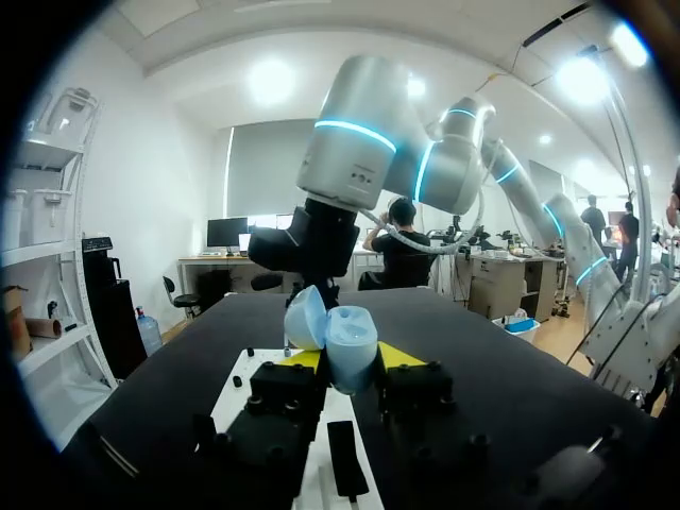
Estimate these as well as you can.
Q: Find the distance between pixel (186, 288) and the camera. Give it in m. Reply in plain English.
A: From the lens, pixel (186, 288) is about 1.968 metres away.
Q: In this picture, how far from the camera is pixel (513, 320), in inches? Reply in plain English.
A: The distance between the lens and pixel (513, 320) is 49.5 inches.
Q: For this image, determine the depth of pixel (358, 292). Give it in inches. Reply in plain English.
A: The z-distance from the camera to pixel (358, 292) is 27.7 inches.
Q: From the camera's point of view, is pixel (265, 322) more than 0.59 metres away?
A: Nope
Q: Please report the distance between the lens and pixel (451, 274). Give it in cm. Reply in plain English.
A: The distance from the camera to pixel (451, 274) is 218.8 centimetres.
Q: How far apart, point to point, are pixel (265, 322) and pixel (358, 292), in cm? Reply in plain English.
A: A straight line from pixel (265, 322) to pixel (358, 292) would be 33.0 centimetres long.
